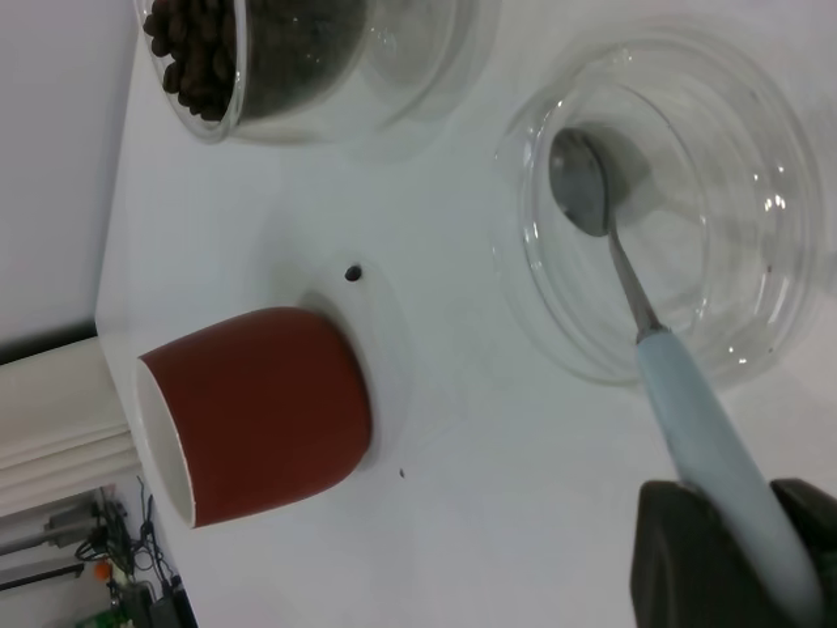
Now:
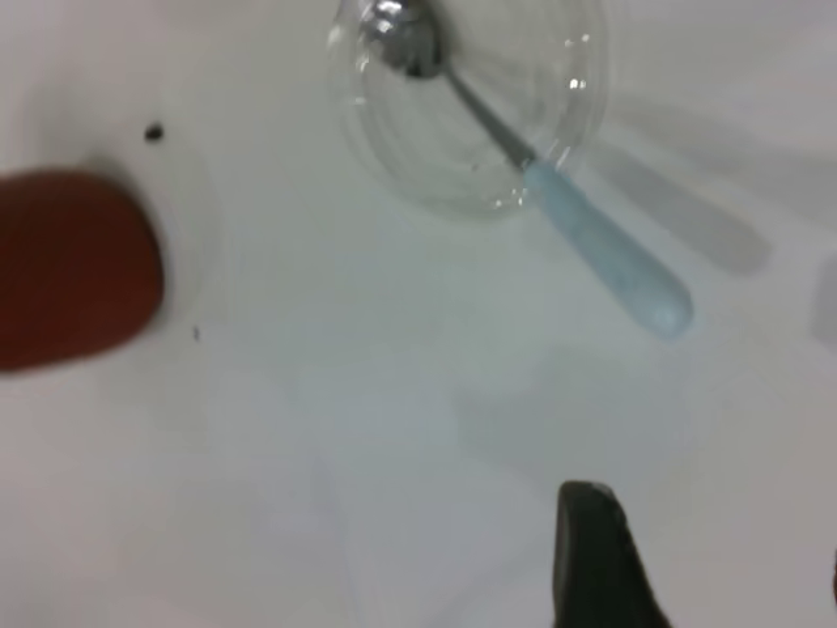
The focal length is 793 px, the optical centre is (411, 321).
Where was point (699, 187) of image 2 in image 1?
out of view
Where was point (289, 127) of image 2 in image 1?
[466, 276]
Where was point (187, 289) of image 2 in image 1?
[391, 429]
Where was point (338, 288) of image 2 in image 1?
[525, 453]
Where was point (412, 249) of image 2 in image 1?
[600, 423]
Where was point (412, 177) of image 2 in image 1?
[593, 341]
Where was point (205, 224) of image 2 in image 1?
[401, 367]
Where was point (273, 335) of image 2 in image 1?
[468, 492]
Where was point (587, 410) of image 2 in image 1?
out of view
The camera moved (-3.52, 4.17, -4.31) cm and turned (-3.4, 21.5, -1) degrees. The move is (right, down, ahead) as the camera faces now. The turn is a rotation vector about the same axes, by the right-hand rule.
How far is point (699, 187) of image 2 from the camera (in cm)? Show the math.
In image 1: out of view, so can't triangulate
Estimated depth ≈ 21.4 cm
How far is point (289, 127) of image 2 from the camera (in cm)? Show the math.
In image 1: (466, 276)
Lens distortion: small
With the camera's turn undone = (466, 276) rotated by (3.4, -21.5, 1) degrees = (161, 223)
Disparity in x = 161 − 289 = -128 px
Pixels from centre = 161 − 411 = -250 px
Depth = (focal length × move right − pixels from centre × move ahead) / disparity = (793 × (-3.52) − (-250) × (-4.31)) / (-128) = (-2791.36 − 1077.5) / (-128) = -3868.86 / (-128) = 30.2 cm
